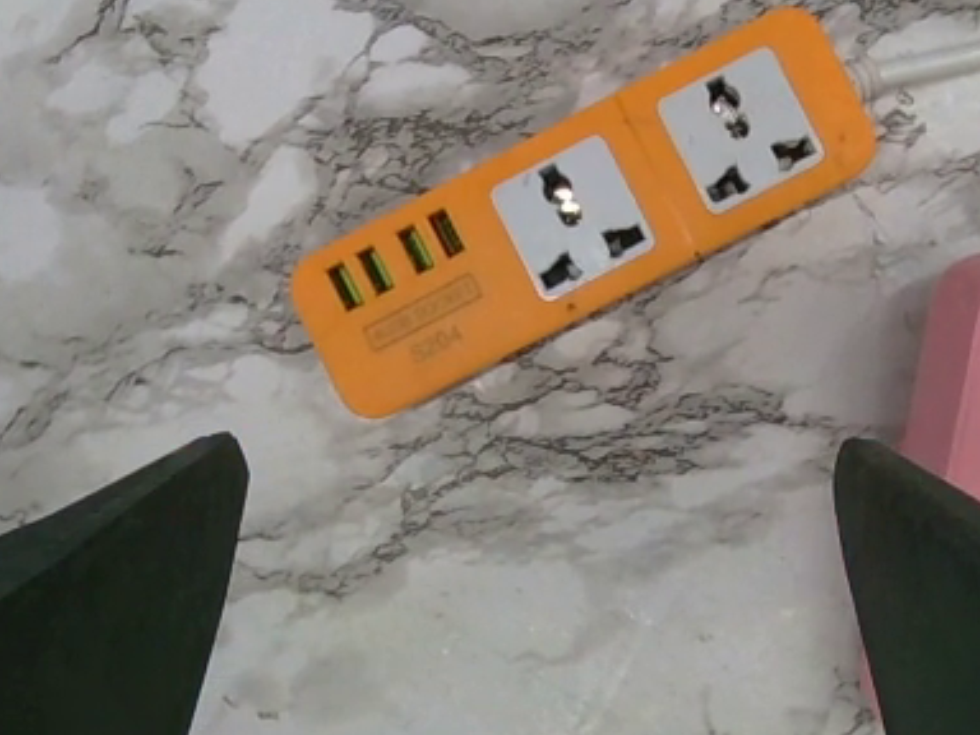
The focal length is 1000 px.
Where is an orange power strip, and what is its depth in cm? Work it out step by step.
Position in the image: (746, 128)
Edges: (317, 350), (848, 78)
Size in the image = √((848 - 317)² + (350 - 78)²) = 597 px
True size ≈ 15.8 cm
Depth = focal length × true size / size in the image = 1000 × 15.8 / 597 = 26.5 cm
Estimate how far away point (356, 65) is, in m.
0.301
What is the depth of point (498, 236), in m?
0.268
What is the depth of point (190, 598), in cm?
12.9
